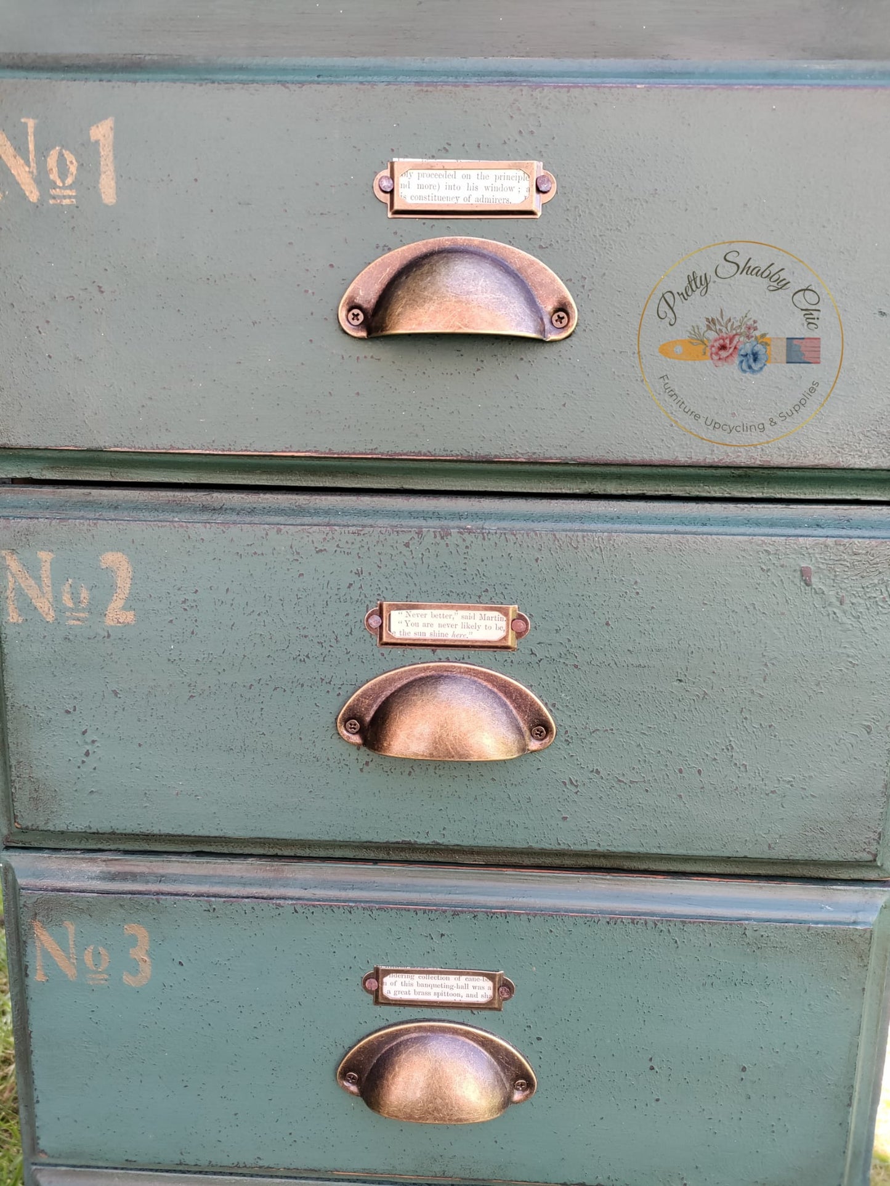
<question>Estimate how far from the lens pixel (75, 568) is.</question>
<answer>The depth is 17.3 in.</answer>
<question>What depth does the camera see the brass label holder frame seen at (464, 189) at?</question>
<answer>It's about 16.1 in away.</answer>
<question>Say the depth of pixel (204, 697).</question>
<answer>Close to 17.7 in.</answer>
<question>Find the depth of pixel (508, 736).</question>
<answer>About 17.0 in.</answer>
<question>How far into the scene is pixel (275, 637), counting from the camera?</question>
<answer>Around 17.4 in.</answer>
